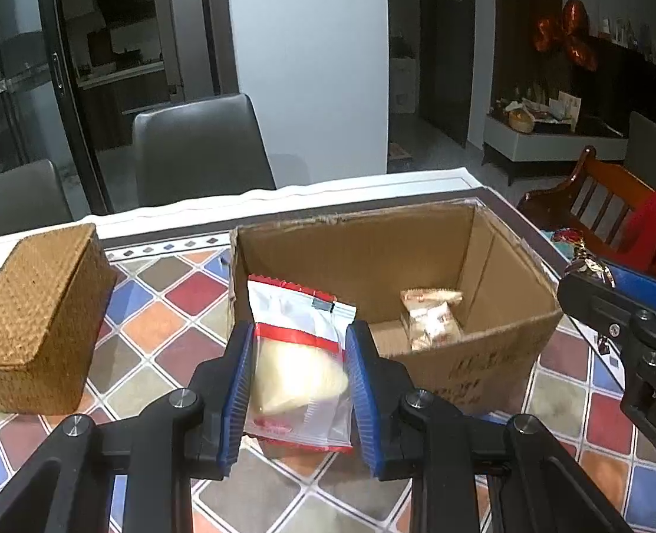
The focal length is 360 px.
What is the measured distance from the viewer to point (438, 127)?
123.56 inches

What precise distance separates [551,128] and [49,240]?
267.2cm

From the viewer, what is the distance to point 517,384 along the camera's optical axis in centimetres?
27.8

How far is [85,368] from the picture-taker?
13.57 inches

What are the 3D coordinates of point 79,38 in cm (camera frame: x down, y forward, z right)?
(-222.4, 241.9, -242.7)

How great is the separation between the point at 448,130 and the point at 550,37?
4.371 ft

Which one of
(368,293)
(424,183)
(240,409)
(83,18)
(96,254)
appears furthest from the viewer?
(83,18)

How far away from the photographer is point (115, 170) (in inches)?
101.98

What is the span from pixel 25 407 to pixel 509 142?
2.552 m

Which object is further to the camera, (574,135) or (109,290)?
(574,135)

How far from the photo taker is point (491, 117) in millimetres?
2204

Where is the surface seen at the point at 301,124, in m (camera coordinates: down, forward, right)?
(-0.561, 1.359, -0.100)

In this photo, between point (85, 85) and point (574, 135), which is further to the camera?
point (85, 85)

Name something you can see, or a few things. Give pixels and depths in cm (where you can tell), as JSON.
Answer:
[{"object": "open cardboard box", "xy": [505, 352], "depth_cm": 22.8}, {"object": "wrapped snack", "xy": [428, 316], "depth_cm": 35.3}, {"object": "chequered tablecloth", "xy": [163, 305], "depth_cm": 44.1}, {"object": "clear snack packet", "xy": [299, 369]}, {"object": "woven lidded basket", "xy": [33, 328], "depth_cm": 27.9}]

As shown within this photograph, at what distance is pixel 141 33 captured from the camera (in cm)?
261.7

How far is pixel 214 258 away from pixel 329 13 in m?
1.093

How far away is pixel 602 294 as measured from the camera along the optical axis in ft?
0.365

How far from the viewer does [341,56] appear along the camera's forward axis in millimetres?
1214
